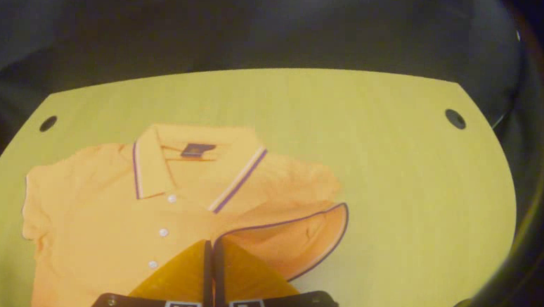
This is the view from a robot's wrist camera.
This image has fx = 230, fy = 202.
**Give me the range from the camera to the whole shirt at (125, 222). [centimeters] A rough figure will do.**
20 cm

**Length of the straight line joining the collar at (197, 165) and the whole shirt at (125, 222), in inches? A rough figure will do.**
5 in

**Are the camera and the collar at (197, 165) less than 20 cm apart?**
No

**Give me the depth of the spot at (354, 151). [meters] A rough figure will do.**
0.29 m

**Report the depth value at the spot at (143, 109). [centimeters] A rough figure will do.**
34 cm

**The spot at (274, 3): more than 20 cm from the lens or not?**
Yes

